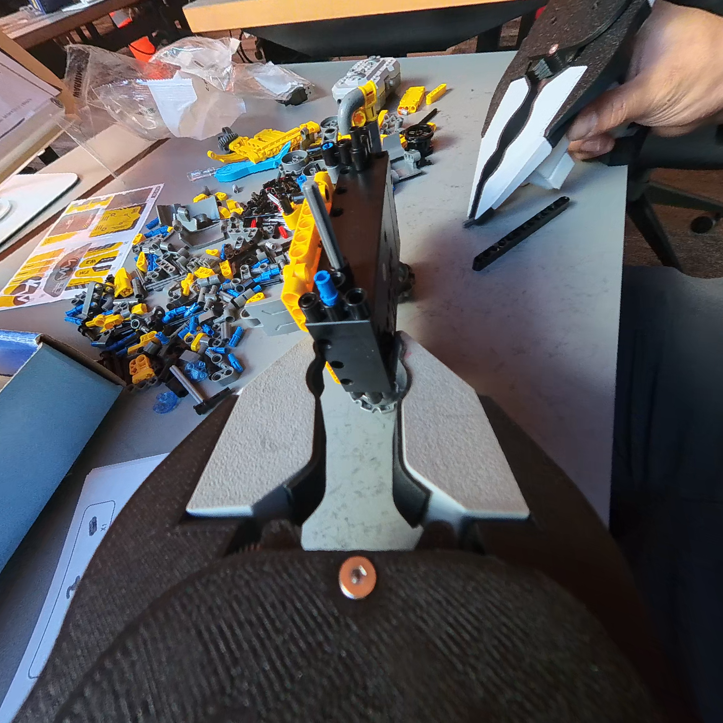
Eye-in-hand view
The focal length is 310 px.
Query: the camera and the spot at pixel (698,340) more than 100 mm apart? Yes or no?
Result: yes
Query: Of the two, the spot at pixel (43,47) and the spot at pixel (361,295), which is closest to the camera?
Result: spot at pixel (361,295)
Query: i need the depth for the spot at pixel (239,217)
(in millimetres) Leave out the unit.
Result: 297
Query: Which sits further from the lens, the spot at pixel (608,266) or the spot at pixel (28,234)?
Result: spot at pixel (28,234)
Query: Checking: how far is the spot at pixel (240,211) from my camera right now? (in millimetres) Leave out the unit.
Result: 314
